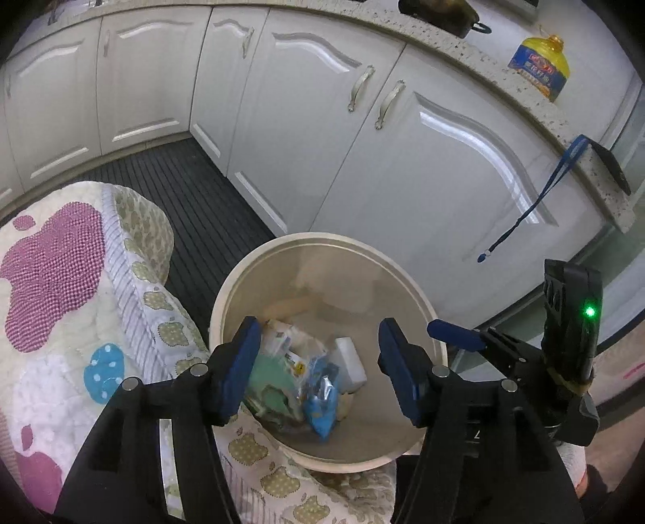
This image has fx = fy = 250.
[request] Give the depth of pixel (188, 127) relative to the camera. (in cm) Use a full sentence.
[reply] Pixel (188, 127) sits 97.5 cm from the camera.
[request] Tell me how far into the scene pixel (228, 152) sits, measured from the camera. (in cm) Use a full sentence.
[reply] Pixel (228, 152) sits 81.4 cm from the camera.
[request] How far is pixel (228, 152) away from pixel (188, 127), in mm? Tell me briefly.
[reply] Straight-line distance, pixel (228, 152) to pixel (188, 127): 445 mm.
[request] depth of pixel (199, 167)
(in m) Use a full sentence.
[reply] From where the picture was taken, pixel (199, 167) is about 0.935 m away.
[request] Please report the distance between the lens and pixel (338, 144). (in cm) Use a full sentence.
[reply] The estimated depth of pixel (338, 144) from the camera is 48.7 cm.
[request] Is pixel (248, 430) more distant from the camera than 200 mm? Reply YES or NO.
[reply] NO
